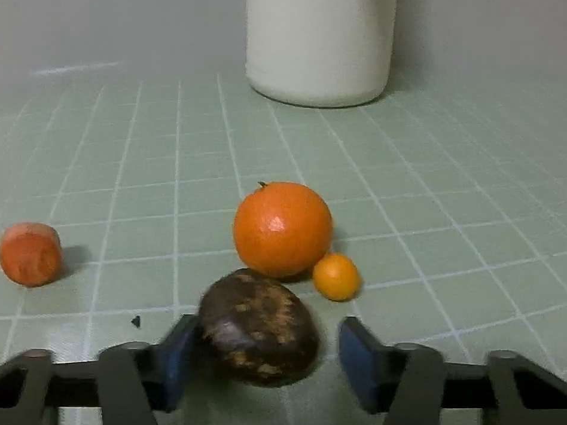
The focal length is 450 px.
> Suppose the reddish-orange fruit seen at (29, 253) gets carried past the dark brown spotted fruit seen at (261, 328) to its far side. Would it go left or right across the image?
Right.
> After trading the spots of the dark brown spotted fruit seen at (261, 328) and the reddish-orange fruit seen at (29, 253), which way would the reddish-orange fruit seen at (29, 253) have moved in the picture, left or right?
Right.
